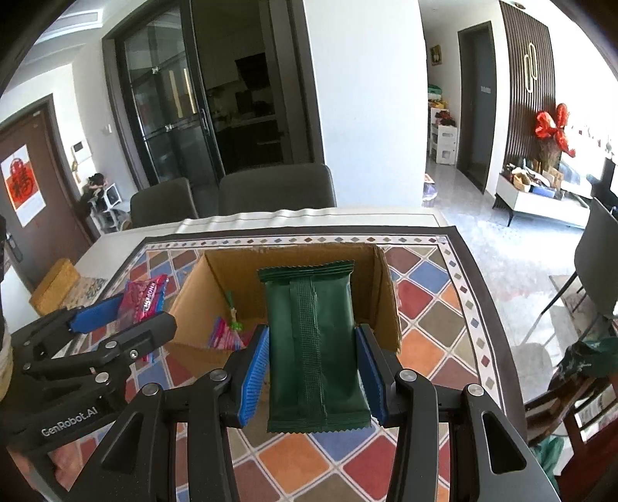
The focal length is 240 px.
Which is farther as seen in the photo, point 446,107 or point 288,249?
point 446,107

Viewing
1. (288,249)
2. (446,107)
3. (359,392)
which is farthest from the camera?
(446,107)

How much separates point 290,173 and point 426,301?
510 millimetres

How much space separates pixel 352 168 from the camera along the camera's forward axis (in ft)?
4.20

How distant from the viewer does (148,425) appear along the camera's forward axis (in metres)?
0.05

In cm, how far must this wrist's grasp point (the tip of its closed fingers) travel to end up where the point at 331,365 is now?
2.5

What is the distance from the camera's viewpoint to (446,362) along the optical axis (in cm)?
28.6

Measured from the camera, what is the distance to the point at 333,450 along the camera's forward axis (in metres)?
0.22

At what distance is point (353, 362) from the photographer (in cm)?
10.9

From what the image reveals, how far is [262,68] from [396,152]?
2648 millimetres

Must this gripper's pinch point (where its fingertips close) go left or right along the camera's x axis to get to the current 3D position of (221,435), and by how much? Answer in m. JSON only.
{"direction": "left", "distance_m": 0.027}

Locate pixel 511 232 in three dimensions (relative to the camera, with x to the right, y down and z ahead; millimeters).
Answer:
(1806, -306, 1583)

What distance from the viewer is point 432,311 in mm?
356

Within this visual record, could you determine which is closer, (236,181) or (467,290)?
(467,290)

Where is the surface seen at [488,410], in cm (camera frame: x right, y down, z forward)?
(5.8, 4.8, 5.2)

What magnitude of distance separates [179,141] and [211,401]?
1870mm

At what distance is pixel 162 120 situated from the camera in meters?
1.25

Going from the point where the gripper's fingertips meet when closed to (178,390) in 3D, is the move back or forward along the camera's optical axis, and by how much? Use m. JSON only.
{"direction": "back", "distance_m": 0.059}

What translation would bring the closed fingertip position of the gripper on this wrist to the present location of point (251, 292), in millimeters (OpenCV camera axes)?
(-90, 1, 207)

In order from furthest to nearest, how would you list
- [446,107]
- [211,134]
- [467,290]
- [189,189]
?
1. [446,107]
2. [211,134]
3. [189,189]
4. [467,290]

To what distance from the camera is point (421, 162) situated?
1185 millimetres

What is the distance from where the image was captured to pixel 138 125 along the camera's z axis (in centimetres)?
123.3

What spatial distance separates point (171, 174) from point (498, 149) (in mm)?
3027

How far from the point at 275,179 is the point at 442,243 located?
19.38 inches

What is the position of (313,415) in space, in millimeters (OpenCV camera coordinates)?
(0, 74, 101)

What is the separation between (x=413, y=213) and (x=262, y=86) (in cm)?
322.5

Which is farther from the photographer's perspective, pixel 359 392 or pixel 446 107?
pixel 446 107
